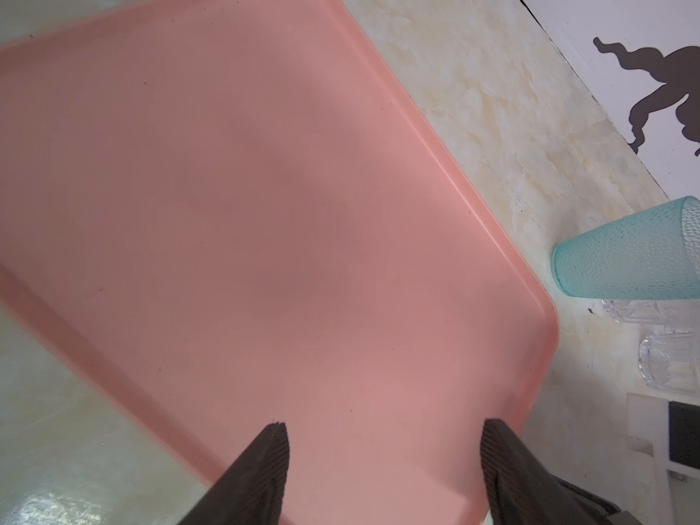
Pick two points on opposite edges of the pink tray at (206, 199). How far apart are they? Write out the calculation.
True size ≈ 28.6 cm
Opposite edges: (116, 403), (402, 88)
Size in pixels = √((402 - 116)² + (403 - 88)²) = 425 px
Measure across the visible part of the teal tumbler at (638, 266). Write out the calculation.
True size ≈ 7.2 cm
Opposite edges: (636, 213), (640, 299)
Size in pixels = √((640 - 636)² + (299 - 213)²) = 86 px
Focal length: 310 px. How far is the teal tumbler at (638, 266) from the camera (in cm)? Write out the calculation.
Distance = focal length × true size / size in pixels = 310 × 7.2 / 86 = 26.0 cm
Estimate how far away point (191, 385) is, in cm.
16.9
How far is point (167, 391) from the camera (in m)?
0.16
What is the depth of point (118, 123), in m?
0.17
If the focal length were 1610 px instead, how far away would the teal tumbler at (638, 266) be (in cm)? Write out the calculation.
Distance = focal length × true size / size in pixels = 1610 × 7.2 / 86 = 134.8 cm
